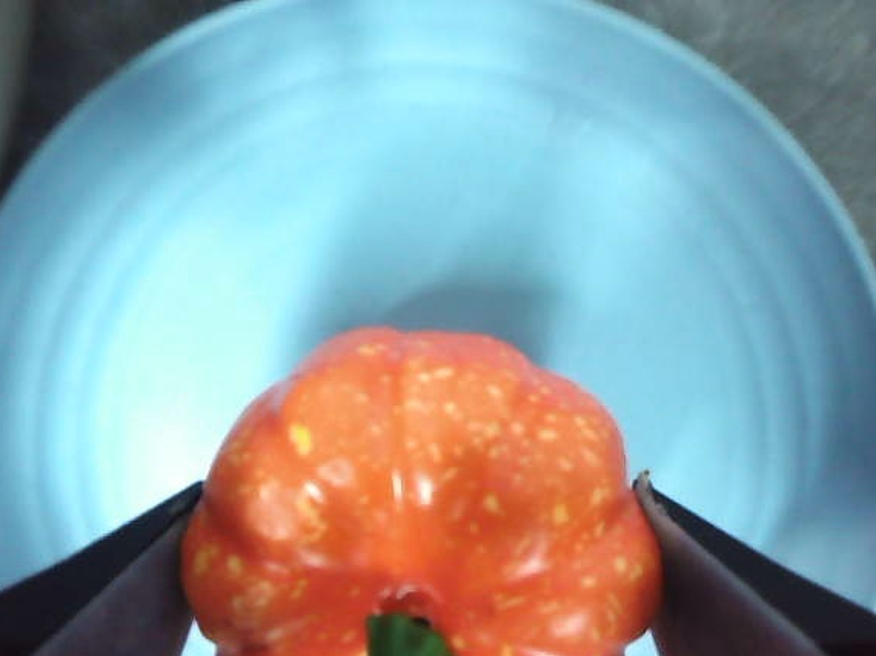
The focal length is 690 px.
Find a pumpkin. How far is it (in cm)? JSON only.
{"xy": [417, 524], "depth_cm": 9.3}
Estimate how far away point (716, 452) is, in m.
0.166
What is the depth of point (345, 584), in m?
0.094
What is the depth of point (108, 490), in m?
0.165
